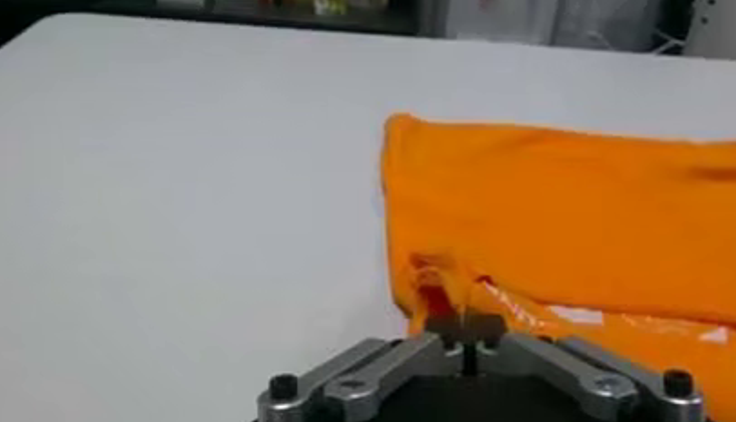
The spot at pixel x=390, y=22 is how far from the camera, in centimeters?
167.1
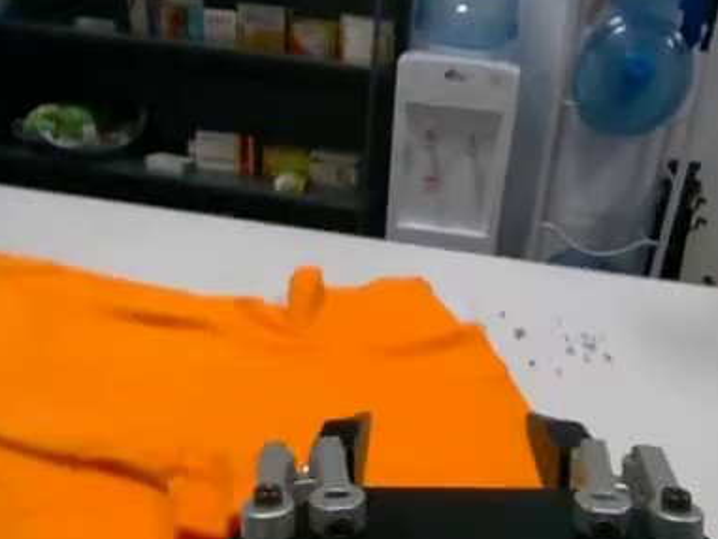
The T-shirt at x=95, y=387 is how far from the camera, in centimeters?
40.2
